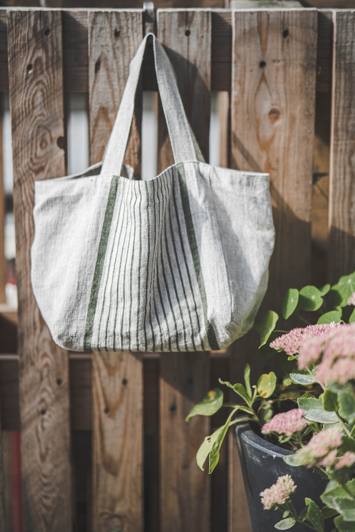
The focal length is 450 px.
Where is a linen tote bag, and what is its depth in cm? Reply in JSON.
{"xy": [152, 242], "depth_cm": 72.9}
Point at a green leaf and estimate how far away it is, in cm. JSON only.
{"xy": [219, 444], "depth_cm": 71.6}
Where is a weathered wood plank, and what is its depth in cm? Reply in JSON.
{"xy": [112, 80], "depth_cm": 88.7}
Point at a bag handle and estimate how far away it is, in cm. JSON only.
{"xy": [169, 108], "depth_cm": 81.6}
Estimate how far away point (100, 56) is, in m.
0.880
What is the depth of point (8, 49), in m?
0.881
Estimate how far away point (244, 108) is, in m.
0.896
